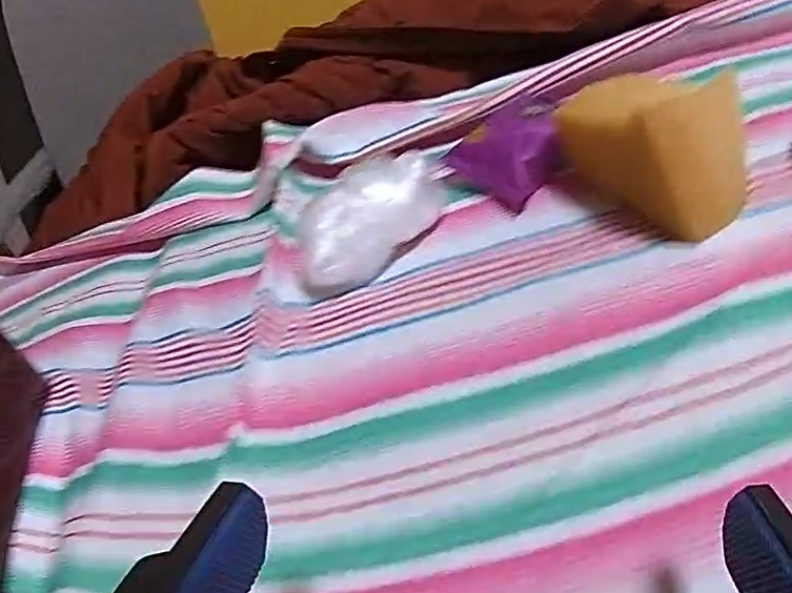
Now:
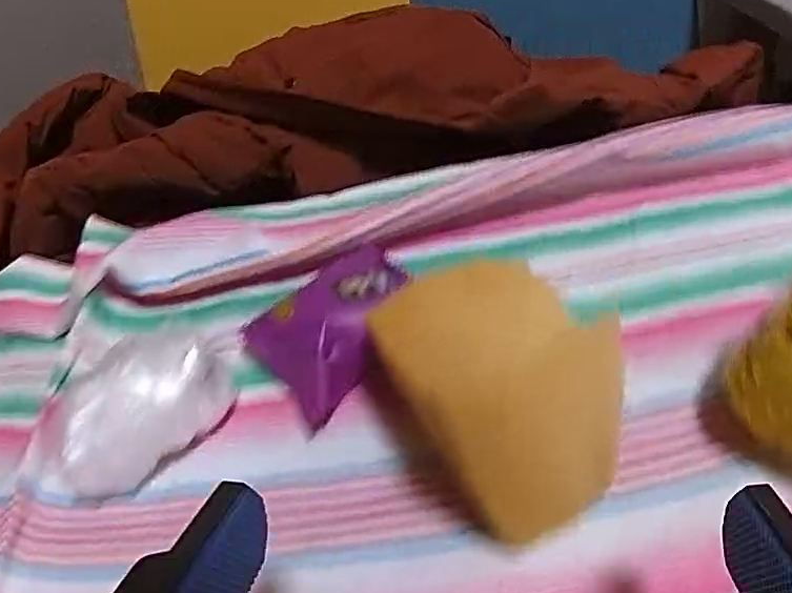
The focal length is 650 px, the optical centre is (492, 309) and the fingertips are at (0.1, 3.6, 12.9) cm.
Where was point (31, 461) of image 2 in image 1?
[269, 278]
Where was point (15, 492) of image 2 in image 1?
[255, 308]
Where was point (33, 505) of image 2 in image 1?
[276, 311]
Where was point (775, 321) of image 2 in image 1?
out of view
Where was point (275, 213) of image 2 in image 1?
[427, 103]
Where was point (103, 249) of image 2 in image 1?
[287, 139]
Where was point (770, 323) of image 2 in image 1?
out of view
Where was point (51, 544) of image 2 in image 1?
[299, 335]
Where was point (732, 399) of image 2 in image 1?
out of view
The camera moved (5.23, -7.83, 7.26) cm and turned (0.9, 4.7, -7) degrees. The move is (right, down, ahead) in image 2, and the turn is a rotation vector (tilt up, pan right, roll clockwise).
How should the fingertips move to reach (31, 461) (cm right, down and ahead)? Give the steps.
In image 1: (269, 278)
Lens distortion: too large to triangulate
Depth ~ 19.6 cm
Right of the camera ~ -17.5 cm
Down from the camera ~ 5.8 cm
Offset = (right, down, depth) - fingertips = (-17.5, 5.8, 19.6) - (0.1, 3.6, 12.9) = (-17.6, 2.2, 6.7) cm
Between the fingers? no
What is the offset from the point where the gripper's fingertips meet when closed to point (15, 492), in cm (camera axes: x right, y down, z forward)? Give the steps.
In image 1: (255, 308)
Lens distortion: too large to triangulate
Depth ~ 19.0 cm
Right of the camera ~ -18.1 cm
Down from the camera ~ 6.9 cm
Offset = (right, down, depth) - fingertips = (-18.1, 6.9, 19.0) - (0.1, 3.6, 12.9) = (-18.2, 3.3, 6.1) cm
Between the fingers? no
